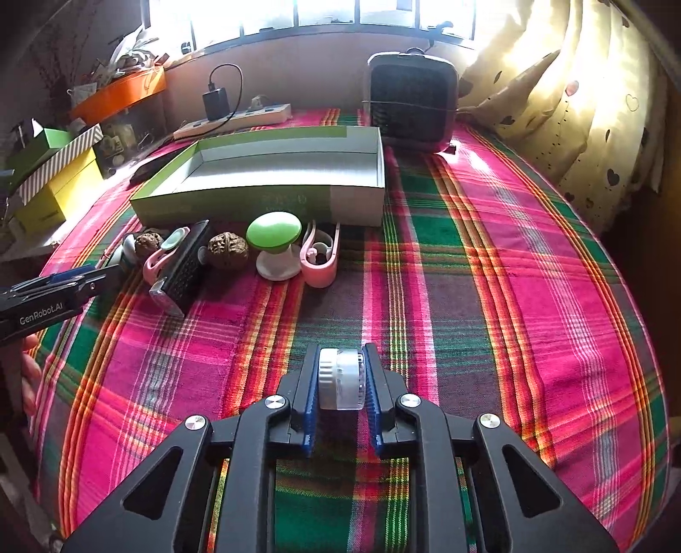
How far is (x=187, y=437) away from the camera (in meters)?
0.056

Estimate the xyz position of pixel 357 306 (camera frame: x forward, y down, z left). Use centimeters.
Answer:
(14.9, 1.2, -1.1)

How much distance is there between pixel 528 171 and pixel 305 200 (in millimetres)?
359

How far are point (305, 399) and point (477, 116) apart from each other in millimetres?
605

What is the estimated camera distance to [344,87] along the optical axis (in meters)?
0.480

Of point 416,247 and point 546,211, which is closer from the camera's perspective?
point 416,247

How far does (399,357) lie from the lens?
12.8 centimetres

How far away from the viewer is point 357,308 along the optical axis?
0.149 metres

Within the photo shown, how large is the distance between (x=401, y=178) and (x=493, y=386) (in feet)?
0.692

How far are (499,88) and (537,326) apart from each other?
54.3 centimetres

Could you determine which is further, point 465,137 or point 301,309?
point 465,137

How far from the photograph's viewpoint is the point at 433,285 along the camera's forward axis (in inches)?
6.20

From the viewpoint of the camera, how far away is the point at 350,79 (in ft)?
1.521

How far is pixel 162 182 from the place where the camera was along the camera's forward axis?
0.233 metres

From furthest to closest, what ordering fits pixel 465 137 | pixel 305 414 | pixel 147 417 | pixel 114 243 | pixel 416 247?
pixel 465 137, pixel 114 243, pixel 416 247, pixel 147 417, pixel 305 414

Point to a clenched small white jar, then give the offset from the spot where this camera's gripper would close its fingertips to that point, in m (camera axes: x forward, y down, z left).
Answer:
[342,379], offset (-0.033, -0.001, 0.000)

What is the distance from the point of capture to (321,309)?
14.9cm

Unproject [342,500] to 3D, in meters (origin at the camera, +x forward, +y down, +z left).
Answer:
(0.083, 0.091, -0.002)
